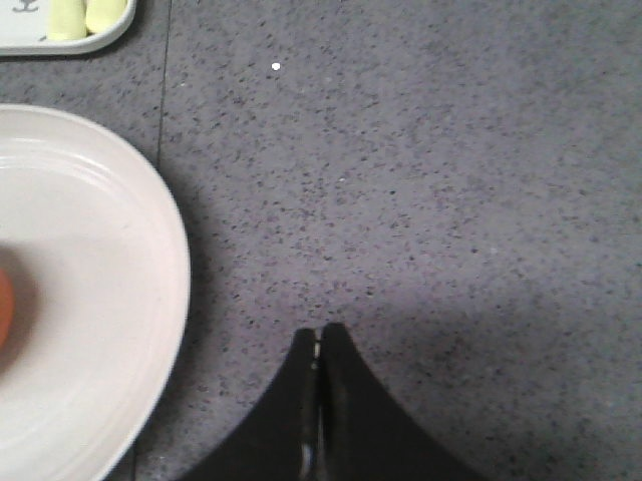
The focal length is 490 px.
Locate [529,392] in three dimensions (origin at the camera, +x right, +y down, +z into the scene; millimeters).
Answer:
(89, 69, 211)

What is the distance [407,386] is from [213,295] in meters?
0.10

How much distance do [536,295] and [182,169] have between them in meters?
0.19

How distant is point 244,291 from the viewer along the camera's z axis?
0.23 metres

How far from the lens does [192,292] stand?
0.759 feet

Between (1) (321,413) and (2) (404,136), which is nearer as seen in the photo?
(1) (321,413)

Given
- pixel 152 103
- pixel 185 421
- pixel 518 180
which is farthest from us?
pixel 152 103

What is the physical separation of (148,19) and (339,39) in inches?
4.68

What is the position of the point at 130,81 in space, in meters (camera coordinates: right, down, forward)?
(-0.108, -0.085, 0.286)

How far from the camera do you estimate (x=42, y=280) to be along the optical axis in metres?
0.23

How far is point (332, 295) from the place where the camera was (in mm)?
230

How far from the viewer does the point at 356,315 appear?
22.6cm

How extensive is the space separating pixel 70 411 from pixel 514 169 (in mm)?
237

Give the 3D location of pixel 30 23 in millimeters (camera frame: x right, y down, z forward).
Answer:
(-175, -125, 303)

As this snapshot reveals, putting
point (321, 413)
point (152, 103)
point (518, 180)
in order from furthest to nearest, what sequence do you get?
point (152, 103) > point (518, 180) > point (321, 413)

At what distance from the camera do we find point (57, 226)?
9.60 inches

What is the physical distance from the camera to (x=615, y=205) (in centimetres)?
25.1

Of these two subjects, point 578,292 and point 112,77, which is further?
point 112,77

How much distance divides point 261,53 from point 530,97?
158mm

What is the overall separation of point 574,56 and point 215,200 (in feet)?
0.75

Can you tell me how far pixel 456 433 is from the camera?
0.20 m

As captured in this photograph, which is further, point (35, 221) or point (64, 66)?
point (64, 66)

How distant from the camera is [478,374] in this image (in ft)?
0.70
